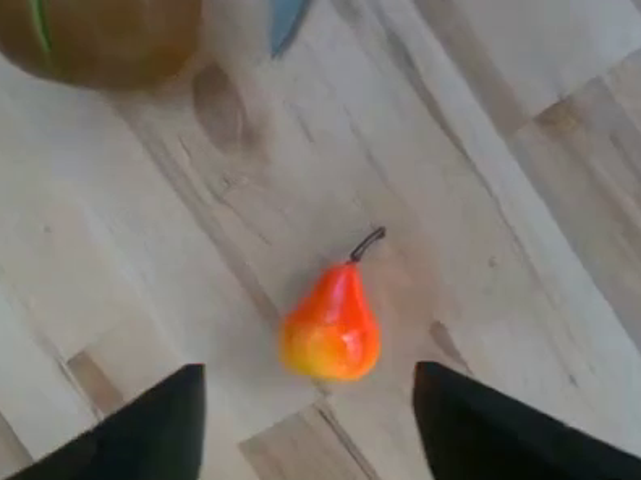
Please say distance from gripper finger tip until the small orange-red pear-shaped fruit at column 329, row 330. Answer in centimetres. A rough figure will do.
5 centimetres

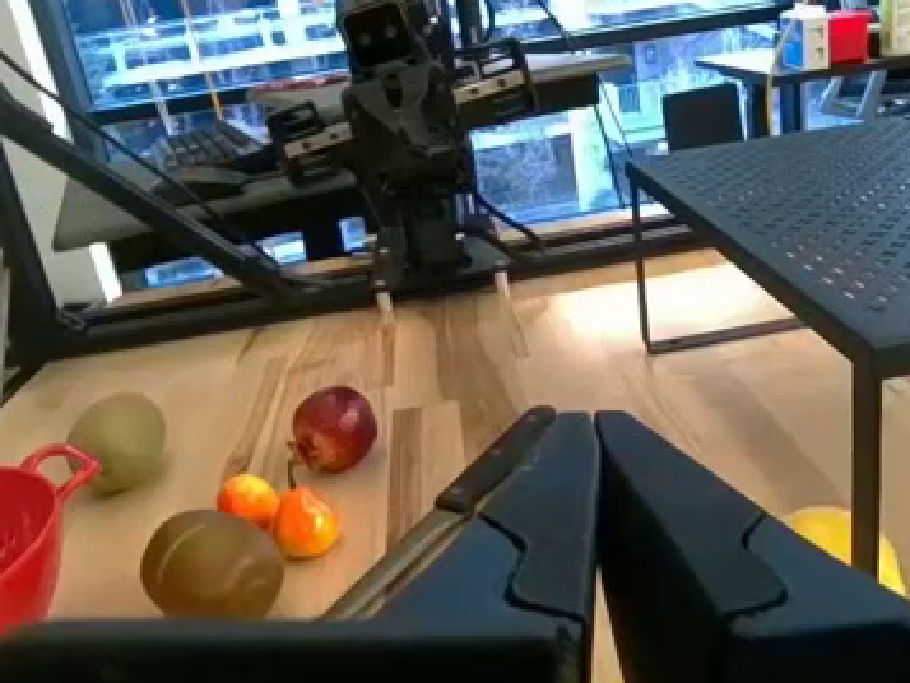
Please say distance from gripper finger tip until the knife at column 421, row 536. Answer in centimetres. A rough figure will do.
32 centimetres

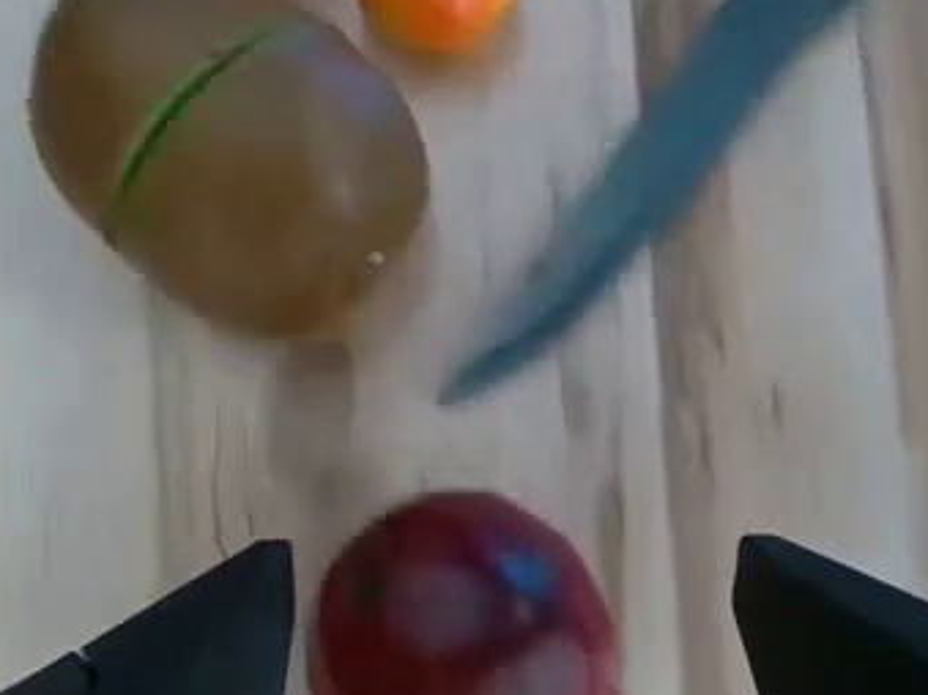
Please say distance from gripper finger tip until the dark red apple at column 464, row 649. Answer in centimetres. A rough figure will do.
3 centimetres

